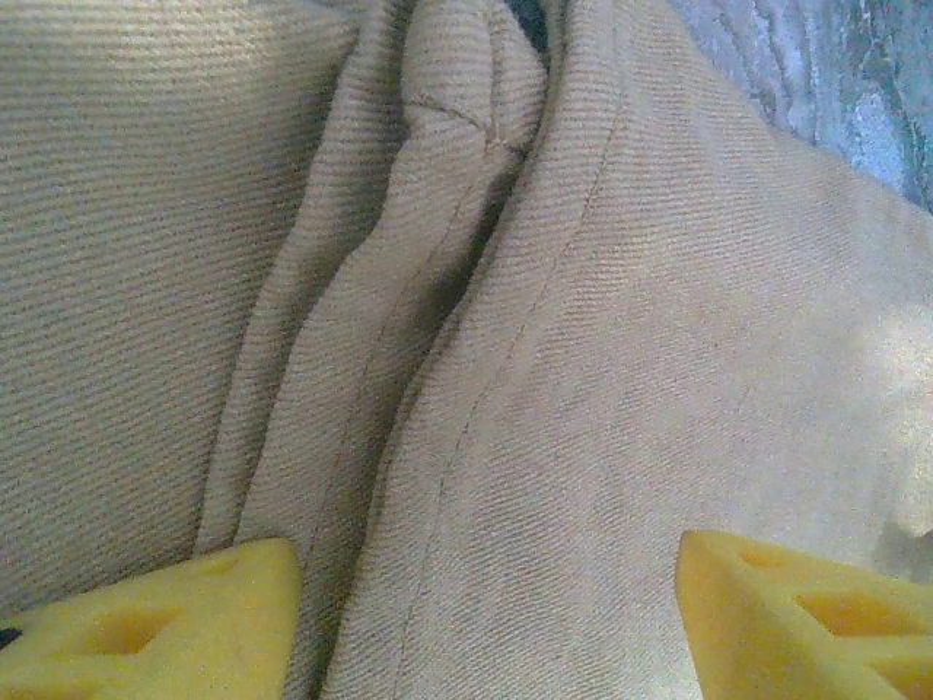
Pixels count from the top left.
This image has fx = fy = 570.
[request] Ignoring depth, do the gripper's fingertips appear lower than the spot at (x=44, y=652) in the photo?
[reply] No
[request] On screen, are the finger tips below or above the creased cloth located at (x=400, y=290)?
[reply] Below
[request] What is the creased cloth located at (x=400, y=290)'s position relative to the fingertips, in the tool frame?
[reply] Left by 0.014 m / up by 0.039 m / forward by 0.022 m
